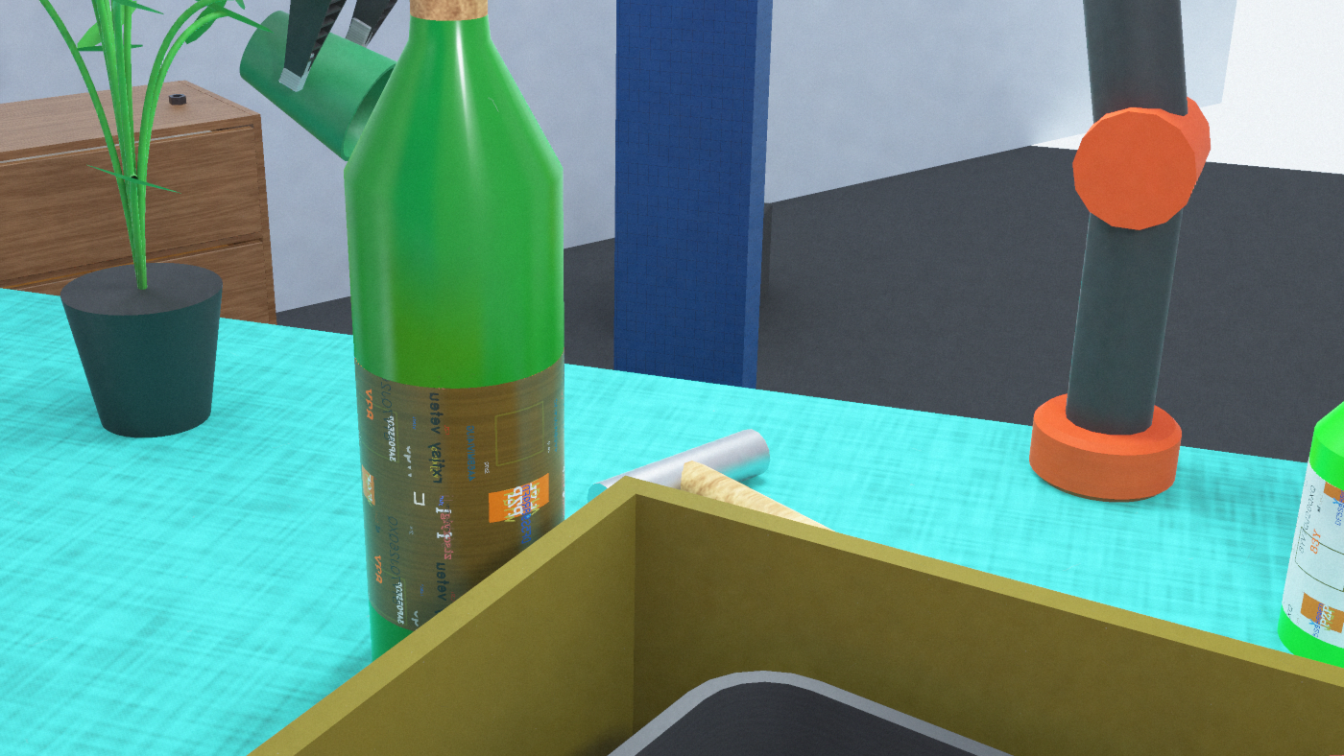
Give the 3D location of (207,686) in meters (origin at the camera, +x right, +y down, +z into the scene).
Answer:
(-0.206, 0.137, 0.737)

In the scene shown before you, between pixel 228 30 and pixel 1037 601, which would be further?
pixel 228 30

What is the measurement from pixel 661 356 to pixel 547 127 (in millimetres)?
1466

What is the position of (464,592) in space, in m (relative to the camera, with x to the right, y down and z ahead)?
(-0.087, 0.090, 0.696)

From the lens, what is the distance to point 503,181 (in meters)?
0.637

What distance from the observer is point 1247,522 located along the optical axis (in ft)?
2.962

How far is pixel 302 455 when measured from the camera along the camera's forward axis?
3.138 feet

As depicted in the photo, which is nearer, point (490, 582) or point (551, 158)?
point (490, 582)

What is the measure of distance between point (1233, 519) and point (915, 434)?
191 millimetres

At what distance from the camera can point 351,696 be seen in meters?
0.521

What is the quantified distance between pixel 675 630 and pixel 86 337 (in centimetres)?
45.2

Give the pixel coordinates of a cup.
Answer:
[324, 83]

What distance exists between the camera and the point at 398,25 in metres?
3.590

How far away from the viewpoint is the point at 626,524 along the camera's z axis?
653 millimetres

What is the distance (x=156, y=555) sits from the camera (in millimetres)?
844

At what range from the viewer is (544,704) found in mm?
624

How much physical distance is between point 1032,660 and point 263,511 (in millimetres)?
460
